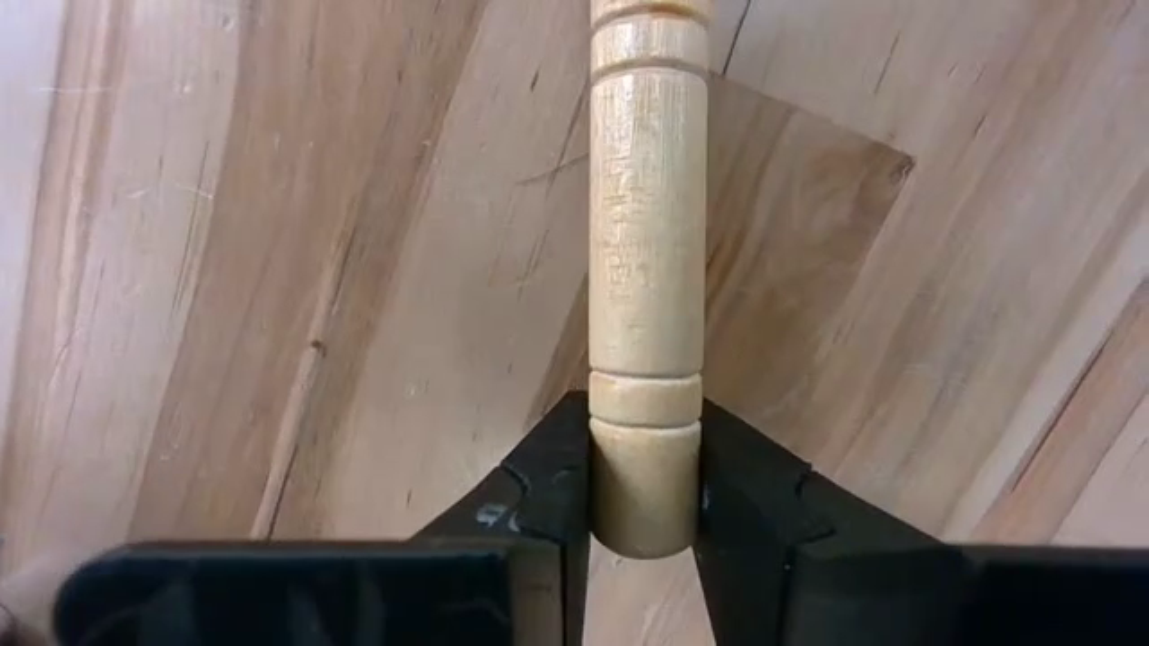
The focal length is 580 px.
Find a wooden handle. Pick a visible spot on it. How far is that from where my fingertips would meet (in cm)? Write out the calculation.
Where the fingertips would meet: at (631, 429), depth ≈ 11.0 cm
Wooden handle: at (645, 270), depth ≈ 7.9 cm
Forward = object depth − fingertip depth = 7.9 − 11.0 = -3.1 cm
Right of the fingertips ≈ -0.1 cm
Down from the fingertips ≈ -2.7 cm
Total distance = √(forward² + right² + down²) = √((-3.1)² + (-0.1)² + (-2.7)²) = 4.1 cm
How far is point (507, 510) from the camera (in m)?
0.064
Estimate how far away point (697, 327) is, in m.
0.083
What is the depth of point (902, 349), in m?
0.109
